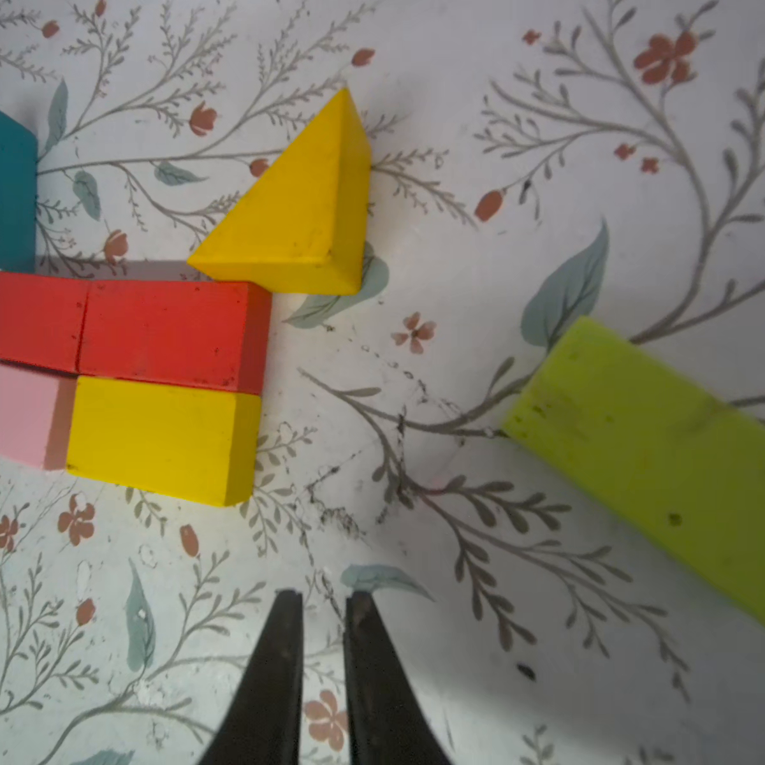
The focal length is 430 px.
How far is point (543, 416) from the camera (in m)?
0.095
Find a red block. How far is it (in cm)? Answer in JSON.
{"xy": [178, 333], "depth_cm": 12.9}
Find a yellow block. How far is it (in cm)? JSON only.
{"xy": [284, 243], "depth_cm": 10.3}
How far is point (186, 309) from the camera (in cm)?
12.8
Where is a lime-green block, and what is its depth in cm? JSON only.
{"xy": [726, 492], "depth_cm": 8.3}
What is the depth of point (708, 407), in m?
0.085
